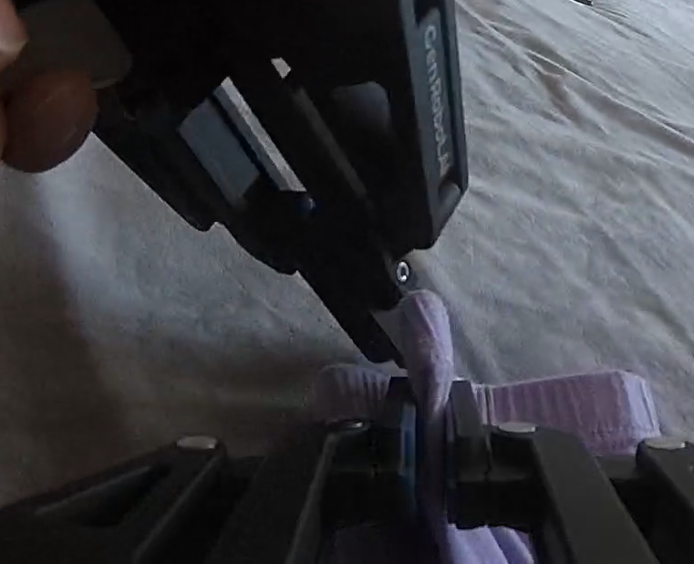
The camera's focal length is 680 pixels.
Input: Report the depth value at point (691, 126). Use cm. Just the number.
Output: 47.7
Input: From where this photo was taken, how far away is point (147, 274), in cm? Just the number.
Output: 20.5
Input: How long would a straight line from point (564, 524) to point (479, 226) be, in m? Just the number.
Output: 0.219
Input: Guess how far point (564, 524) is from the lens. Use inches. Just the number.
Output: 2.7
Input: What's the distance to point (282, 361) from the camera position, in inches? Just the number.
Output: 7.8
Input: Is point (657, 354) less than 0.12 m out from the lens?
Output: no
